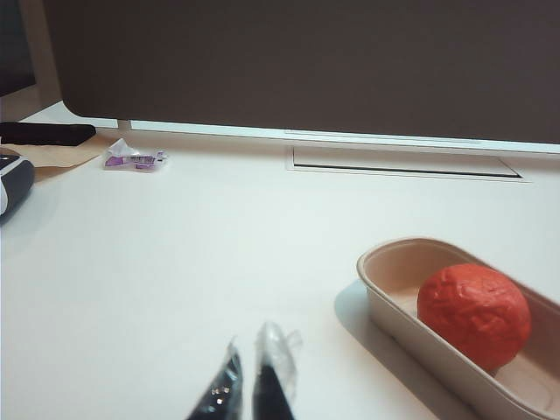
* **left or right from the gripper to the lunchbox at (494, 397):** right
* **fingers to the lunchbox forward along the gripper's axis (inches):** 3.4
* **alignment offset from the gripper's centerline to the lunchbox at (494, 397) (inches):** right by 5.1; down by 5.1
